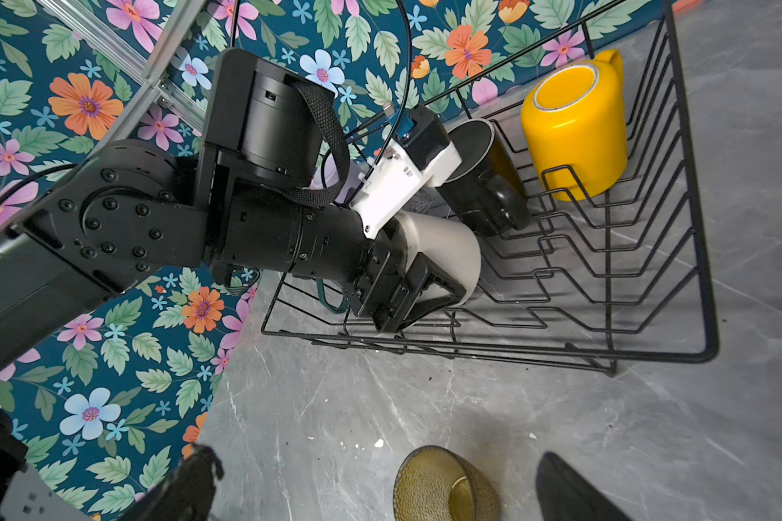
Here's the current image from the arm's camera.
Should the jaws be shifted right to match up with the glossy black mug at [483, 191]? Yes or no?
Yes
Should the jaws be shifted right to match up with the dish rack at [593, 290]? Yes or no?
Yes
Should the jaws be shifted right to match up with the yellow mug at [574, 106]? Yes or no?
Yes
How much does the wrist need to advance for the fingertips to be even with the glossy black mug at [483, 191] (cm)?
~28 centimetres
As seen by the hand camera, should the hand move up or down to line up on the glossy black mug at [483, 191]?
Up
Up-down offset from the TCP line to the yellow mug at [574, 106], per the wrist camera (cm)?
Up by 9 centimetres
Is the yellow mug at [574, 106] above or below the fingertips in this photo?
Above
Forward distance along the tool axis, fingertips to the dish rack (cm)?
~22 centimetres
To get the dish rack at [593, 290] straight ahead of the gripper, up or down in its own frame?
Down
